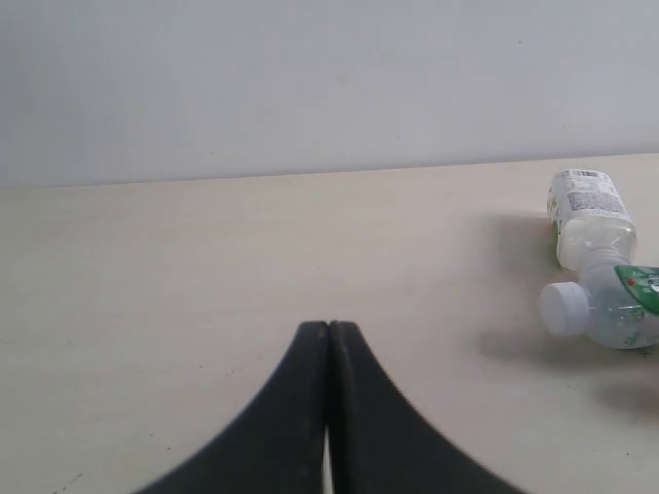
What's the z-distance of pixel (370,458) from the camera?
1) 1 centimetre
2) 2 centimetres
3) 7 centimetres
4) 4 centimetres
3
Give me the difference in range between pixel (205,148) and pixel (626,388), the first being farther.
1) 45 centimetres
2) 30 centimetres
2
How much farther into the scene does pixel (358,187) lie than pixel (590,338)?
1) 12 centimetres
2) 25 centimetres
2
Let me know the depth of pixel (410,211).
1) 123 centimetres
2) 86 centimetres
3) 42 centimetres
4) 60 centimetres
4
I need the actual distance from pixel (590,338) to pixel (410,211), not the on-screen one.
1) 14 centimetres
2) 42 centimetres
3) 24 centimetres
3
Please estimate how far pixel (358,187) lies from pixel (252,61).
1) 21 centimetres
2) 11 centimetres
1
